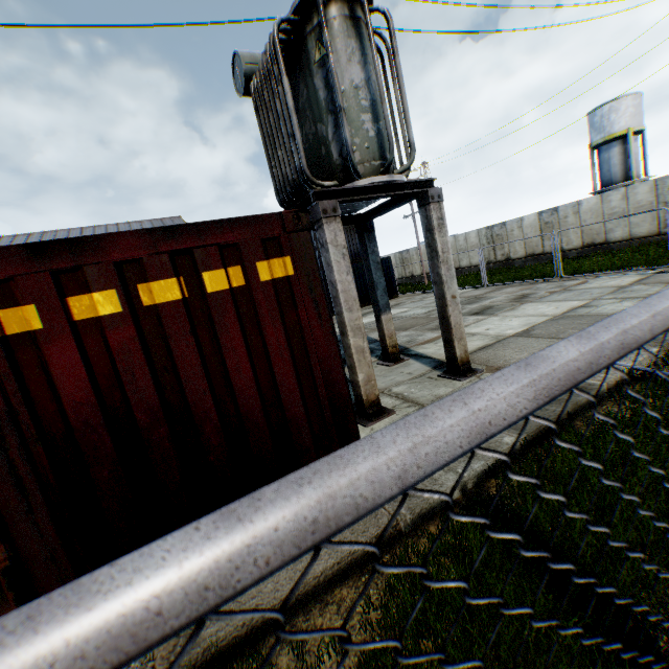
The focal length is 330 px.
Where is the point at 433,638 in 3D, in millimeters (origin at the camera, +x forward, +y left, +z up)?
(2209, -652, -2005)

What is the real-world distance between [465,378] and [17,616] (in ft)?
21.5

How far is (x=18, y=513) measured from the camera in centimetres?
217

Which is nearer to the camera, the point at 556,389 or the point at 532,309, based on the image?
the point at 556,389

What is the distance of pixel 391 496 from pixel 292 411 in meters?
2.79

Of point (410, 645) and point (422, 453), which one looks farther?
point (410, 645)

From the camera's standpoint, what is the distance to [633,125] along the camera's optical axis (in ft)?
102

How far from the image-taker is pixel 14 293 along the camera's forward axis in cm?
215

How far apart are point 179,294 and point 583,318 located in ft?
30.8

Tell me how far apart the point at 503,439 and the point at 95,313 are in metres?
4.36

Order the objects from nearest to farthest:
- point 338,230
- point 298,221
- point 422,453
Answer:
point 422,453 < point 298,221 < point 338,230

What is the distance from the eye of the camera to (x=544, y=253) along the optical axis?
23.2 m

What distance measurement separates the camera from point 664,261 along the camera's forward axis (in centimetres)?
1338

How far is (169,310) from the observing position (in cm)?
254

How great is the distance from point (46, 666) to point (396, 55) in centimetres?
696

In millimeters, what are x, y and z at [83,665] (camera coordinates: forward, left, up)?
(209, 157, -207)

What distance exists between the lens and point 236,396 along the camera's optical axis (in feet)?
9.16

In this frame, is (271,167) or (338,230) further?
(271,167)

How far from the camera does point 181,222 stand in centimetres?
4981

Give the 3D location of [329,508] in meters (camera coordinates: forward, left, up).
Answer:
(0.29, 0.00, -0.15)

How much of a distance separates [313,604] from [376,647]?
2.33 ft

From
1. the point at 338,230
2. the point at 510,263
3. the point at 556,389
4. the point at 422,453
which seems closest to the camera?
the point at 422,453

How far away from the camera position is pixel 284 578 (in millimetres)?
2836
